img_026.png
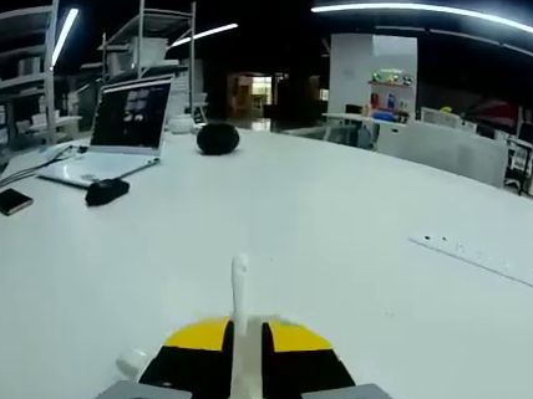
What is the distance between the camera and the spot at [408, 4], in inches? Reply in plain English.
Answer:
The spot at [408, 4] sits 95.2in from the camera.
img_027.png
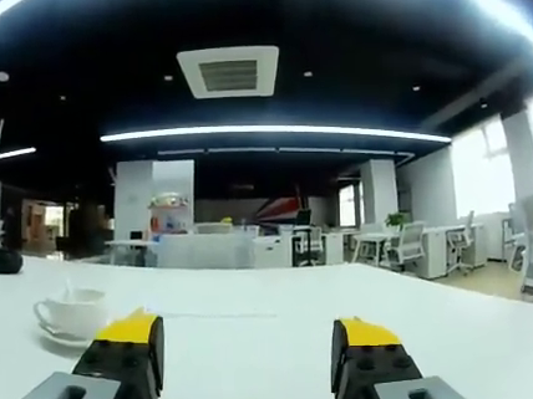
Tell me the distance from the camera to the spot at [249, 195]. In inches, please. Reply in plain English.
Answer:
The distance from the camera to the spot at [249, 195] is 196.9in.
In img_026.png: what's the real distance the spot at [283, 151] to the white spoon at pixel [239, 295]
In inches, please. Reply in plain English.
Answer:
The estimated distance from the white spoon at pixel [239, 295] to the spot at [283, 151] is 26.2in.
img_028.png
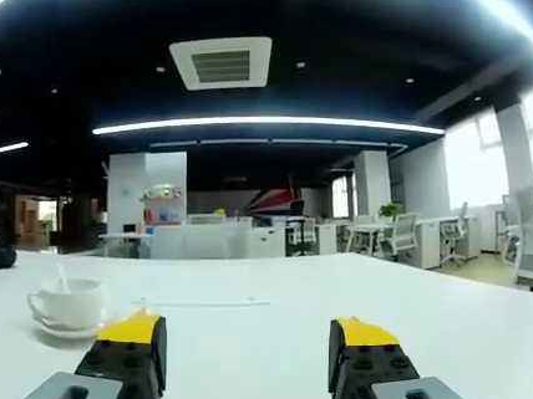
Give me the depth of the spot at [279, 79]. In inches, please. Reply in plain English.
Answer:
The camera is separated from the spot at [279, 79] by 116.1in.
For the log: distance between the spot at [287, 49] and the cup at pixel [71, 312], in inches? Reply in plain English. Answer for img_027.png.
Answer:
The distance from the spot at [287, 49] to the cup at pixel [71, 312] is 102.5in.
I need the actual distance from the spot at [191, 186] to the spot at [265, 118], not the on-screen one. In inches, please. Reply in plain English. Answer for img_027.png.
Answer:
Between the spot at [191, 186] and the spot at [265, 118], the distance is 63.5in.
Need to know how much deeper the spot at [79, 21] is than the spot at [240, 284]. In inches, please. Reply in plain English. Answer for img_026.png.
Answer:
The difference in camera distance, the spot at [79, 21] minus the spot at [240, 284], is 104.1in.
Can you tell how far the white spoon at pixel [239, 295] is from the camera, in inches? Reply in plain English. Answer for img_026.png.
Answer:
The depth at the white spoon at pixel [239, 295] is 9.1in.
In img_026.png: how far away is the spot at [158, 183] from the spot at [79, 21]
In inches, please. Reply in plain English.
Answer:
Measured point to point, the spot at [79, 21] and the spot at [158, 183] are 191.1in apart.
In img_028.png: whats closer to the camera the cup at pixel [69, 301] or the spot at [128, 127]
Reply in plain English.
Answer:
Looking at the cup at pixel [69, 301] and the spot at [128, 127], what sits nearer the lens is the cup at pixel [69, 301].
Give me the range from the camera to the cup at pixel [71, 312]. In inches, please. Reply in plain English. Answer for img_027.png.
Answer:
The z-distance from the camera to the cup at pixel [71, 312] is 9.8in.
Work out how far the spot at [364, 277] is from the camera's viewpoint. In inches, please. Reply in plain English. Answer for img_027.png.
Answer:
From where the picture was taken, the spot at [364, 277] is about 30.6in away.
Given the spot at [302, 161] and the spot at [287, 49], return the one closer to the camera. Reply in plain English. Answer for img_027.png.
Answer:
Between the spot at [287, 49] and the spot at [302, 161], the nearer to the camera turns out to be the spot at [287, 49].
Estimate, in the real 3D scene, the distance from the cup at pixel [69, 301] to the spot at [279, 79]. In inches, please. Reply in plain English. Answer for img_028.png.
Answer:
From the cup at pixel [69, 301] to the spot at [279, 79] it is 124.3in.
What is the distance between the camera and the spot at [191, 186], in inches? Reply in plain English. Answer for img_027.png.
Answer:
The image puts the spot at [191, 186] at a depth of 162.9in.
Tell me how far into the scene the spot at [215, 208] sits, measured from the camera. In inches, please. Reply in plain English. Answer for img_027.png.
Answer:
Along the camera's viewing axis, the spot at [215, 208] is 191.3in out.
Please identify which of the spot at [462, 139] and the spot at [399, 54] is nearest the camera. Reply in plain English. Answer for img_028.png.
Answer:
Comparing the spot at [462, 139] and the spot at [399, 54], the smaller distance from the camera belongs to the spot at [399, 54].
